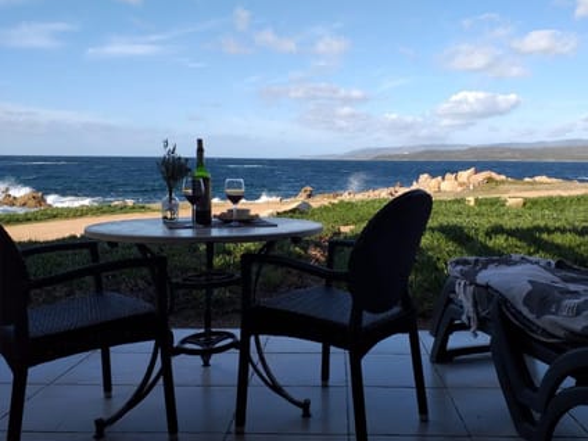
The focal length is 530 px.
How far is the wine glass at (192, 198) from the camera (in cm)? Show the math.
Endpoints: (199, 178), (192, 222)
Physical span ≈ 19.1 cm
Span in the image = sqrt((199 - 192)^2 + (222 - 178)^2) = 45 px
Depth = focal length * physical span / span in the image = 530 * 19.1 / 45 = 225.0 cm
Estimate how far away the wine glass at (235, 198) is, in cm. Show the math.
Endpoints: (234, 178), (234, 220)
Physical span ≈ 19.7 cm
Span in the image = 220 - 178 = 42 px
Depth = focal length * physical span / span in the image = 530 * 19.7 / 42 = 248.6 cm
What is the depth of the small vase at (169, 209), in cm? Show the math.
Endpoints: (167, 194), (167, 221)
Physical span ≈ 11.7 cm
Span in the image = 221 - 194 = 27 px
Depth = focal length * physical span / span in the image = 530 * 11.7 / 27 = 229.7 cm
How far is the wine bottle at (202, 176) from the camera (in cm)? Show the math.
Endpoints: (201, 138), (203, 225)
Physical span ≈ 37.5 cm
Span in the image = sqrt((203 - 201)^2 + (225 - 138)^2) = 87 px
Depth = focal length * physical span / span in the image = 530 * 37.5 / 87 = 228.4 cm
